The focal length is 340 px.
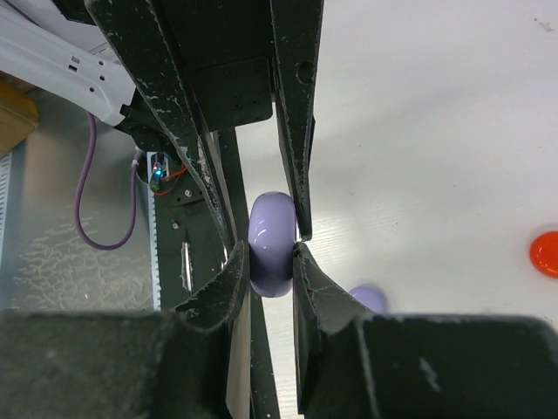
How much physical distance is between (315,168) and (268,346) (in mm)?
244

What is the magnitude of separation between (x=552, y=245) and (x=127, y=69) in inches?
16.19

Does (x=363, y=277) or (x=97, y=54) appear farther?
(x=97, y=54)

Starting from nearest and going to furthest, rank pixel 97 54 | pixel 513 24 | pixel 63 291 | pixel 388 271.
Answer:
pixel 388 271 < pixel 513 24 < pixel 63 291 < pixel 97 54

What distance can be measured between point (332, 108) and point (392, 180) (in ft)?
0.457

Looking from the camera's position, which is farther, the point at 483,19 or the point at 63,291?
the point at 63,291

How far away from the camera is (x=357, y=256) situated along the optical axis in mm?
424

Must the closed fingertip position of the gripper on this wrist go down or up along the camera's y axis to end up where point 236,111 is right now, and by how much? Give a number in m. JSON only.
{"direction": "up", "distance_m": 0.071}

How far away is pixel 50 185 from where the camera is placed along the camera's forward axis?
2.119ft

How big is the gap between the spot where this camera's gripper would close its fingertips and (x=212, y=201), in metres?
0.037

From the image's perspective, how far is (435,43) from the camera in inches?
18.23

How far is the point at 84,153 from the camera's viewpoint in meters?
0.638

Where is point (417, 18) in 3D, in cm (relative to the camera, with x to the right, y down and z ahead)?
(19.8, -27.5, 48.3)

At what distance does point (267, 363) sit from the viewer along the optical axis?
428 millimetres

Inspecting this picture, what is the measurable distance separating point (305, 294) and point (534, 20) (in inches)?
20.98

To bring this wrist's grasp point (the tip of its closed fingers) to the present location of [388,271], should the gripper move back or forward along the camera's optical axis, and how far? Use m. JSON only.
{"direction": "forward", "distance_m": 0.257}

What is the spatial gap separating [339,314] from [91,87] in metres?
0.415

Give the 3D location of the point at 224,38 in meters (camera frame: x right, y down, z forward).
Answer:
(-0.023, -0.073, 0.144)

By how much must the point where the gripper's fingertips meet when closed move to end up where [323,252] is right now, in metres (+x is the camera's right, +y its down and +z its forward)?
(0.059, 0.037, 0.291)

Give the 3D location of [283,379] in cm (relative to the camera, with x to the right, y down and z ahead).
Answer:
(0.6, 20.7, 41.6)

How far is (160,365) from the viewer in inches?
1.36

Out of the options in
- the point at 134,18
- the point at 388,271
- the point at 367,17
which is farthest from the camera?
the point at 367,17

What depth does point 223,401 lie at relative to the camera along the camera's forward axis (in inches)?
2.54

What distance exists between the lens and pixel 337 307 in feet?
0.259

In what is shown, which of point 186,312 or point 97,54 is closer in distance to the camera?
point 186,312

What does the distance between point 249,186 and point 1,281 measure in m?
0.510

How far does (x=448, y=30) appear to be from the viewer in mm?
462
